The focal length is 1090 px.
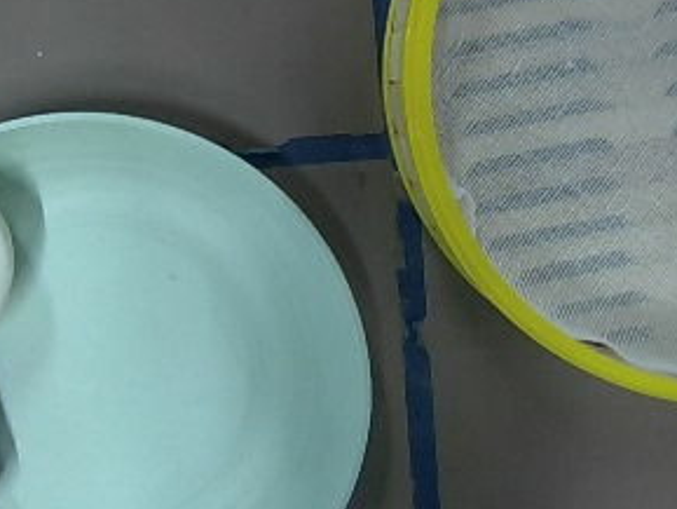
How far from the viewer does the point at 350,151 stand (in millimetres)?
404

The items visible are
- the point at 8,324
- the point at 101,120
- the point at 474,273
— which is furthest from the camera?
the point at 8,324

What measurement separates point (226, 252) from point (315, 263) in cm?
3.5

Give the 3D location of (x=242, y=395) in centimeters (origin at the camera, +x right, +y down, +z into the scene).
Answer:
(-3.6, 5.3, 41.0)

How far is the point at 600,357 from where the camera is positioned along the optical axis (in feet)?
1.163

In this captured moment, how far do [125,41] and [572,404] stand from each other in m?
0.218

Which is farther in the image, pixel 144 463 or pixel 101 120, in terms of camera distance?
pixel 144 463

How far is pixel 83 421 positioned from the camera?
408mm

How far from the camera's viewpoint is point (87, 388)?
1.333 feet

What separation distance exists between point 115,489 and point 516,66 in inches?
8.44

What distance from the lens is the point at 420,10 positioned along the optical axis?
1.101 ft

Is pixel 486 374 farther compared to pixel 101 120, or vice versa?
pixel 486 374

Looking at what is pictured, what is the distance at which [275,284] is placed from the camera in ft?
1.308

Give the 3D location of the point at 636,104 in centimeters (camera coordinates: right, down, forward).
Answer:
(10.3, -5.2, 38.2)

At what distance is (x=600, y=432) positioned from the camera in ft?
1.399

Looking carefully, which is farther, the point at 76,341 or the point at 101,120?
the point at 76,341

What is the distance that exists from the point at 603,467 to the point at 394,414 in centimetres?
8.4

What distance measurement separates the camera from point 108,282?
1.315 ft

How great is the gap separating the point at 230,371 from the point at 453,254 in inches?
3.91

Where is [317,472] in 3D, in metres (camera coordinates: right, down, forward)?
(-0.008, 0.080, 0.401)

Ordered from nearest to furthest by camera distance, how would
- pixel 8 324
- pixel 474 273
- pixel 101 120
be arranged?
pixel 474 273
pixel 101 120
pixel 8 324

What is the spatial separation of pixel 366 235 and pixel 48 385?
5.20 inches

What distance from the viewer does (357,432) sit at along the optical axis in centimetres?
39.2
